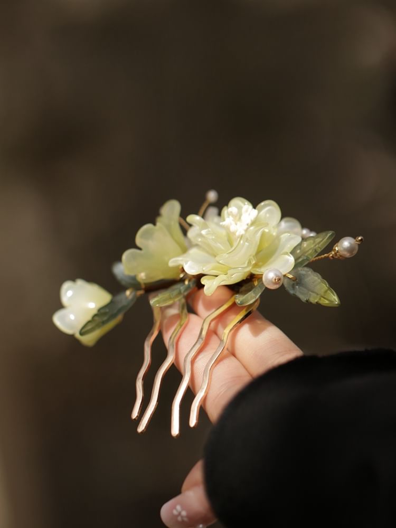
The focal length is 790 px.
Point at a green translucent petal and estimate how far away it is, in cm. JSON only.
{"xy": [157, 246], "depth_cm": 24.5}
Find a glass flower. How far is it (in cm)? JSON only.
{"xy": [236, 244], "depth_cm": 22.7}
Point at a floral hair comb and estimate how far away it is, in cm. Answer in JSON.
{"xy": [196, 266], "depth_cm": 23.1}
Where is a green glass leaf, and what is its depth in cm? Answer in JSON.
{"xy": [110, 311], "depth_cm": 24.8}
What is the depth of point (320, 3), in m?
0.328
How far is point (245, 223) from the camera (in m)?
0.231
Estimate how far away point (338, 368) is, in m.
0.201
